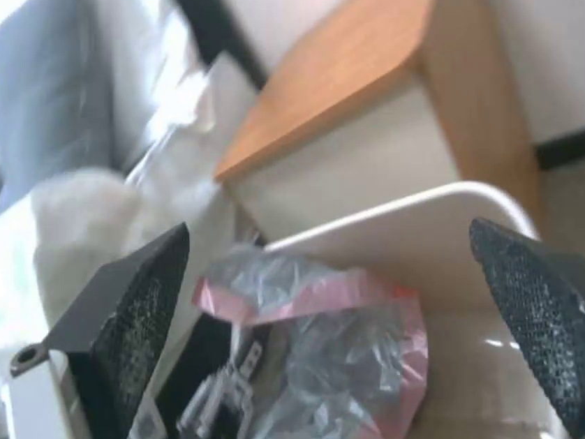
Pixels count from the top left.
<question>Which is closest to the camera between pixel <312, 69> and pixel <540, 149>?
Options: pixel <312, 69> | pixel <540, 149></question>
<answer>pixel <312, 69></answer>
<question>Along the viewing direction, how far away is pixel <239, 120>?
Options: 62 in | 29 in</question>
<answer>29 in</answer>
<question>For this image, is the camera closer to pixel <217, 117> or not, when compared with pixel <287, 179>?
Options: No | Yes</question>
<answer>No</answer>
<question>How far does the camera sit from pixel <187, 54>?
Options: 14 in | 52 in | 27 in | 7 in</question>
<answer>27 in</answer>
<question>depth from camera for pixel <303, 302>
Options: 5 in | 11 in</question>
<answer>11 in</answer>
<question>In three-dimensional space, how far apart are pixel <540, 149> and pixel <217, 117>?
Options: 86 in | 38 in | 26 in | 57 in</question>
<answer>26 in</answer>
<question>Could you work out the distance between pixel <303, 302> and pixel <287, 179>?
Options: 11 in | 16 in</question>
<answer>11 in</answer>
